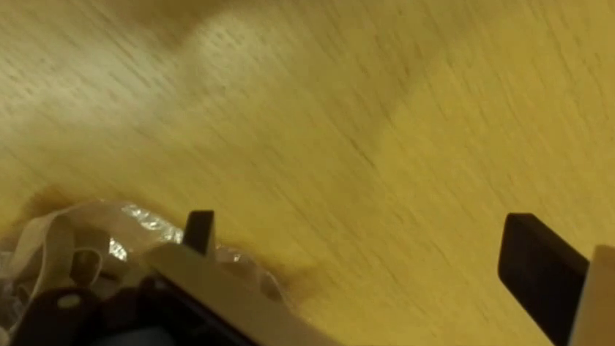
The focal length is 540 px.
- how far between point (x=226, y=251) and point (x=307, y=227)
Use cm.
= 3.8
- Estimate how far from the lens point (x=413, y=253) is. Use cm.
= 26.7
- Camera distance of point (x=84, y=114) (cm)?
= 19.3
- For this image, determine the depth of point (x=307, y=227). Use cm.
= 24.5
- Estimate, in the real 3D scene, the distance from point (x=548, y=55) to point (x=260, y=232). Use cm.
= 13.8
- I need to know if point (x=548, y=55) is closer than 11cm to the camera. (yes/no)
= no
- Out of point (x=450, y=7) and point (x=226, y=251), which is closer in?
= point (x=450, y=7)
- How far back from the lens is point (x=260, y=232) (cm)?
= 24.2
